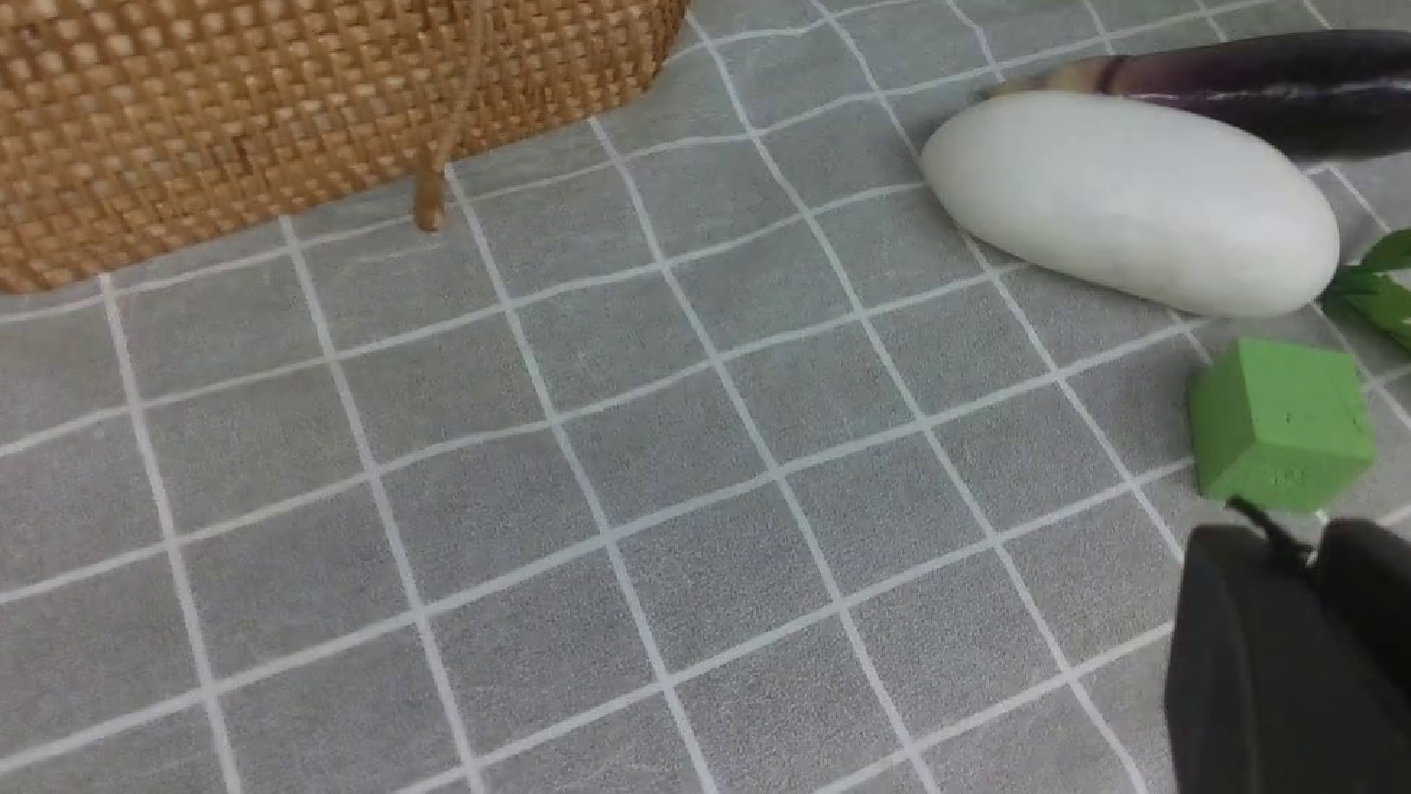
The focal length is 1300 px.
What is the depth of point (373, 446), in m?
0.342
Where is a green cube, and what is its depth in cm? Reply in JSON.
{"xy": [1285, 449], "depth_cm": 34.3}
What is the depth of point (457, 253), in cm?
38.4
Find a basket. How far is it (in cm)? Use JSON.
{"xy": [219, 7], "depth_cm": 31.3}
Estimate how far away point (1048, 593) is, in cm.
35.5
